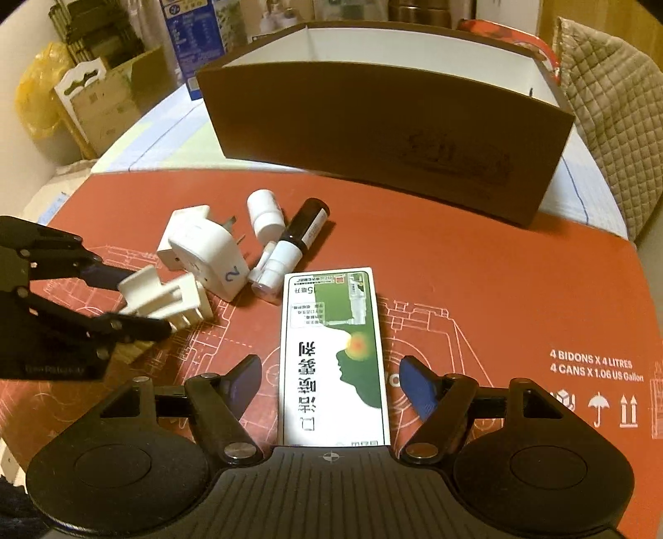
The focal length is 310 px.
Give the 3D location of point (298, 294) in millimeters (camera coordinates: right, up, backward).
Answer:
(-18, -4, -179)

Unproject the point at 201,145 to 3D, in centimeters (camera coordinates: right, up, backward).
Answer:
(-17.7, 19.4, -36.6)

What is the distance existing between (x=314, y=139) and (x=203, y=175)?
148 millimetres

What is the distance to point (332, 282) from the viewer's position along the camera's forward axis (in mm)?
177

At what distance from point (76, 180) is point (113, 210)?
3.562ft

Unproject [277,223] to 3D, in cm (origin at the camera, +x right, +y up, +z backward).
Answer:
(-4.1, 4.9, -23.3)

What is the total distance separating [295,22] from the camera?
0.40m

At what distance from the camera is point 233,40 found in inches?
16.27

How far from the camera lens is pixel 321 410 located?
130mm

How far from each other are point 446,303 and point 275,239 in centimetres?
13.9

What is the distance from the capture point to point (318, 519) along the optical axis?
0.04 metres

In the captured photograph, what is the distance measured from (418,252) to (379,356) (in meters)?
0.12

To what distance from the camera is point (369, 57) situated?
367 millimetres

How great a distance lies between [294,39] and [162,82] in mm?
988

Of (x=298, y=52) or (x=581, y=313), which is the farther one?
(x=298, y=52)

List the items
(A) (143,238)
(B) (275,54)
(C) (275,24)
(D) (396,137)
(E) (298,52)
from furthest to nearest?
1. (C) (275,24)
2. (E) (298,52)
3. (B) (275,54)
4. (A) (143,238)
5. (D) (396,137)

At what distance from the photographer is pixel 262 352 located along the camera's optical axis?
7.90 inches

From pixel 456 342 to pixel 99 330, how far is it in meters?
0.22

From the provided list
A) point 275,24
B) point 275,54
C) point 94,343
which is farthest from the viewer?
point 275,24

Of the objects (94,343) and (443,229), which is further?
(443,229)

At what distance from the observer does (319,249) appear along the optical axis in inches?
9.70

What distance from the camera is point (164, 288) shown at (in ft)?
0.65

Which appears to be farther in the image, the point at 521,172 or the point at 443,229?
the point at 443,229
